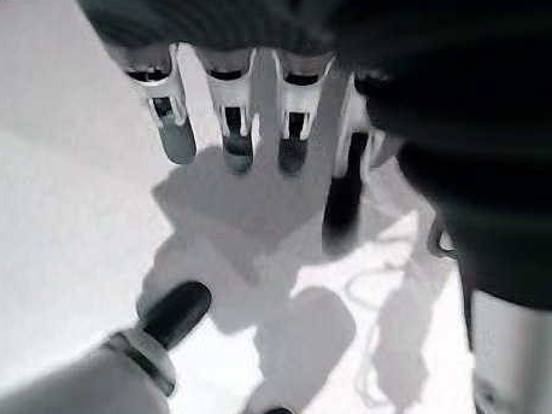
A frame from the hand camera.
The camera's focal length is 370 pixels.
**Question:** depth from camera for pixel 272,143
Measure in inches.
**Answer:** 30.0 in

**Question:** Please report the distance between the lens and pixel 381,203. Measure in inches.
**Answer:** 30.9 in

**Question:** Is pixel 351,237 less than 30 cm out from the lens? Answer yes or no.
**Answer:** no

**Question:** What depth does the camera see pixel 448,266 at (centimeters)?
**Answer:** 79.3 cm

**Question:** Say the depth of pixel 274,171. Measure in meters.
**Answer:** 0.745 m

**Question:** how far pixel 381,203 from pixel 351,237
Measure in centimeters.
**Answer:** 9.9 cm

